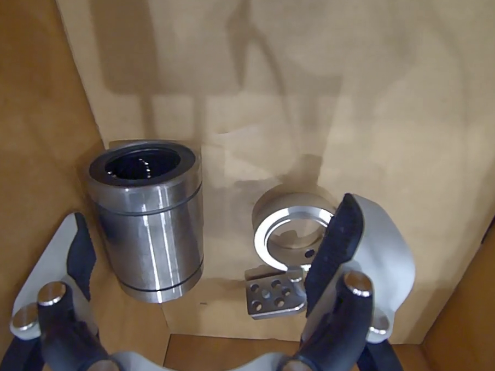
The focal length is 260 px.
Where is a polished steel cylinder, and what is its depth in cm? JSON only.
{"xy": [145, 188], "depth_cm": 9.6}
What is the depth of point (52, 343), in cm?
6.4
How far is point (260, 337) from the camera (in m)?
0.23
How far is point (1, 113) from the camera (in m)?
0.08
